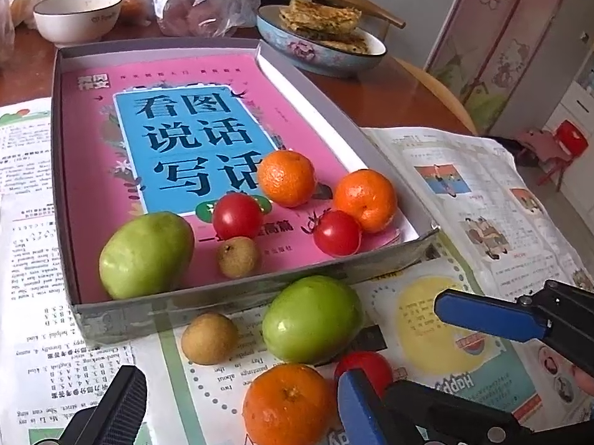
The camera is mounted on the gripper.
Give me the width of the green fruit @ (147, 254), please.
approximately 0.046 meters
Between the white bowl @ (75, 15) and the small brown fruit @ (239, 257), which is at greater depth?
the white bowl
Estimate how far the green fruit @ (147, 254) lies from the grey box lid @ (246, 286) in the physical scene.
approximately 0.048 meters
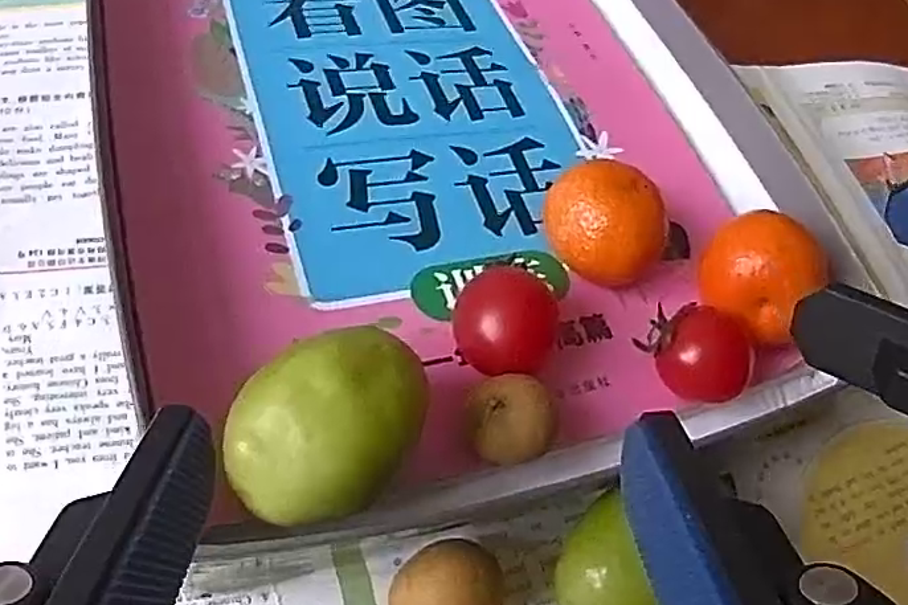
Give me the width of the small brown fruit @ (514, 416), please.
approximately 0.022 meters
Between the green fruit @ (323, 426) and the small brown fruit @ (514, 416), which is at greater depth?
the small brown fruit
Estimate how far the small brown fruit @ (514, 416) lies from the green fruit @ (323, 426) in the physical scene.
approximately 0.053 meters
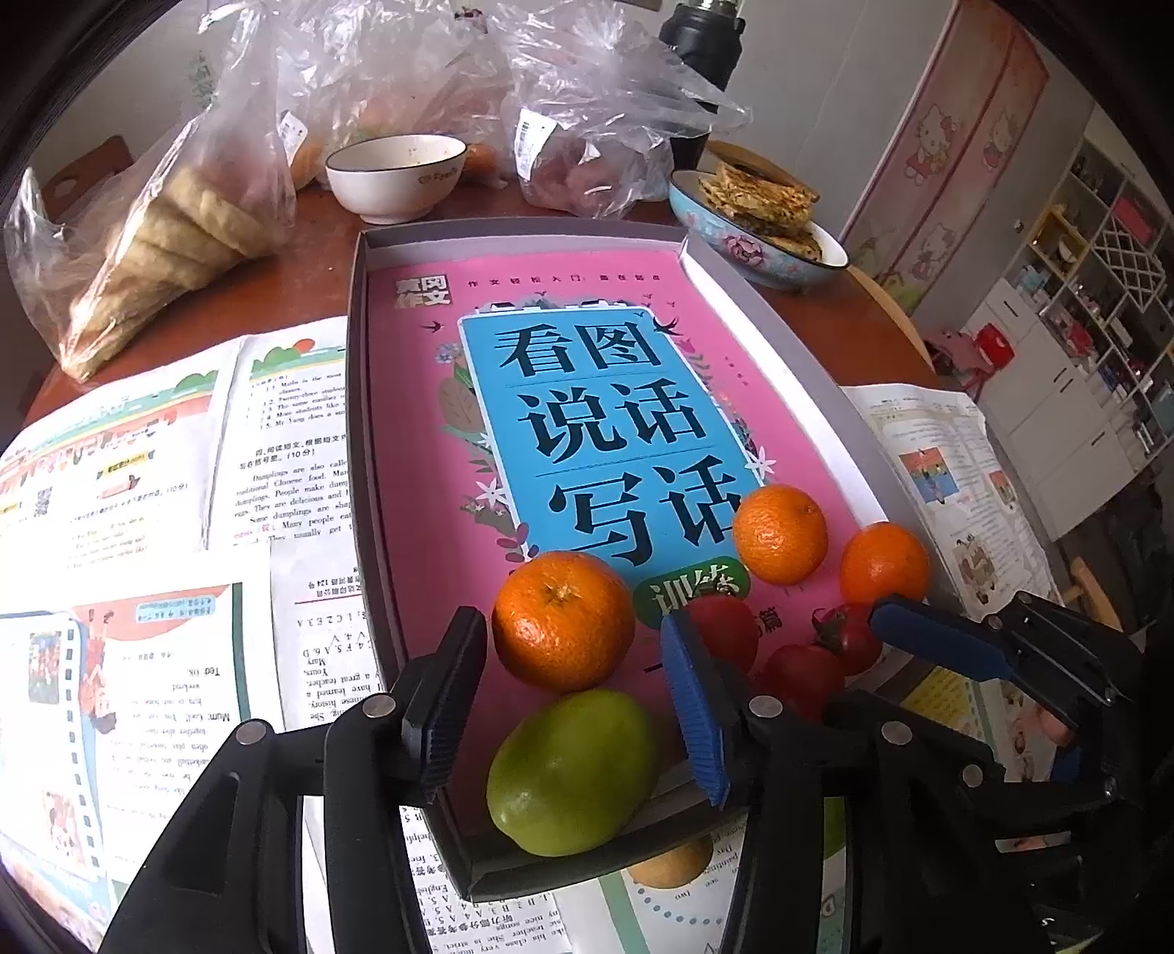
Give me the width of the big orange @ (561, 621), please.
approximately 0.039 meters
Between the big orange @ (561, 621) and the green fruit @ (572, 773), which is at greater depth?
the big orange
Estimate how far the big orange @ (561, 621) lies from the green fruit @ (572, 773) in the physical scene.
approximately 0.039 meters
